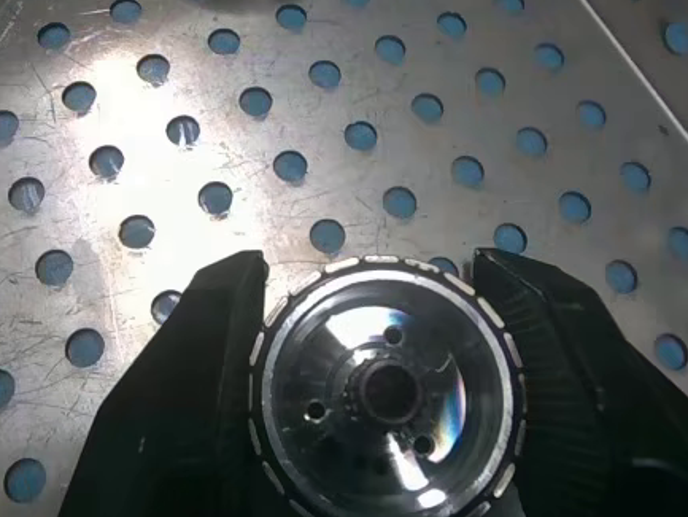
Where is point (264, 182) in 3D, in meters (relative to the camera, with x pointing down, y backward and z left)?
(-0.014, -0.110, 0.014)

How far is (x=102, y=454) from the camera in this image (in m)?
0.067

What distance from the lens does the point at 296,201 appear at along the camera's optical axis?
4.30 inches

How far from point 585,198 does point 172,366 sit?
0.079 meters

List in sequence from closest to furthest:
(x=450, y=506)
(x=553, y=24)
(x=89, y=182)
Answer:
(x=450, y=506)
(x=89, y=182)
(x=553, y=24)

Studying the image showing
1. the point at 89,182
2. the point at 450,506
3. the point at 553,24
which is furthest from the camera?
the point at 553,24

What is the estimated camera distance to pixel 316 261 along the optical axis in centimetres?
10.6

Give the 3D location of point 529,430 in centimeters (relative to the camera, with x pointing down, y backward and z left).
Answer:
(2.3, -8.9, -2.5)

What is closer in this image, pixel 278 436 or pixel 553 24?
pixel 278 436

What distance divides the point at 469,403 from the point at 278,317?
2.9cm

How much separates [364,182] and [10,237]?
62mm

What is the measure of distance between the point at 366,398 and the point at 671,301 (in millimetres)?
61

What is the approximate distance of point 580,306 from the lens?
88mm

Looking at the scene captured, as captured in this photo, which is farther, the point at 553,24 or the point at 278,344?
the point at 553,24

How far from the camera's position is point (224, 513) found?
0.069 metres

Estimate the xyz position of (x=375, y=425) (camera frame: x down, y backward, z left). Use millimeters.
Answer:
(22, -85, -4)

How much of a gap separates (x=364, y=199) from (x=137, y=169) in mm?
41

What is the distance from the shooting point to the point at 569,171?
0.385 feet

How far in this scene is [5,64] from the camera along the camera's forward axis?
11.1cm

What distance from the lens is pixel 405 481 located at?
3.33 inches

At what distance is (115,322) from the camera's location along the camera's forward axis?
0.101m

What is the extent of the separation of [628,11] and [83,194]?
112 millimetres

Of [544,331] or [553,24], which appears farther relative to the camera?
[553,24]
